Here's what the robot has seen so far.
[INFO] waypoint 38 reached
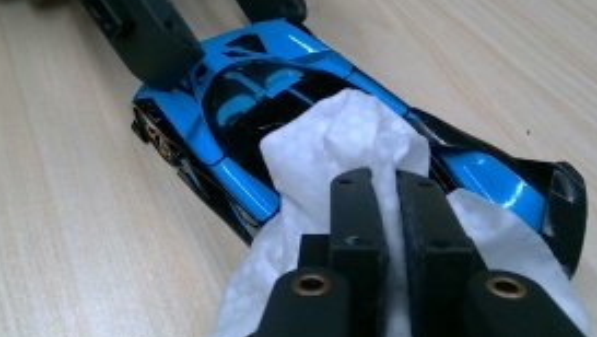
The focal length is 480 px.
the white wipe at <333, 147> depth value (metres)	0.090
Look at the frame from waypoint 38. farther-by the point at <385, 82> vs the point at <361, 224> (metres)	0.118
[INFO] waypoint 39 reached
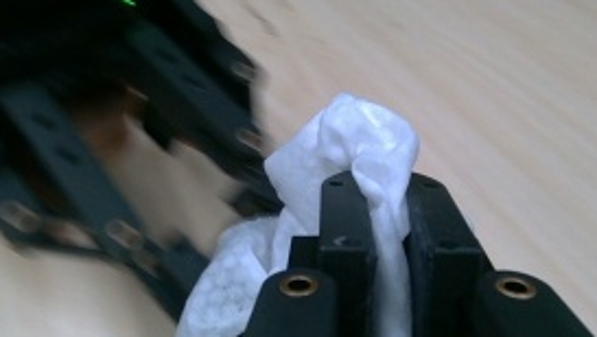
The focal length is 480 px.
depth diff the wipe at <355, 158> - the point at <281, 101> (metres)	-0.178
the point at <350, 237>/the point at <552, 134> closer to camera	point at <350, 237>
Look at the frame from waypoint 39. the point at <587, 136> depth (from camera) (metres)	0.246
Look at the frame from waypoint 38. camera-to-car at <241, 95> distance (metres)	0.154
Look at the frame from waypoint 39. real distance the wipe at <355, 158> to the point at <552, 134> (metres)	0.206
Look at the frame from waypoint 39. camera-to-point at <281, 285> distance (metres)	0.065
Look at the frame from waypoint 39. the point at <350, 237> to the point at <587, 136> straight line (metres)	0.232
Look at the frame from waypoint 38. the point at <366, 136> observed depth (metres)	0.090
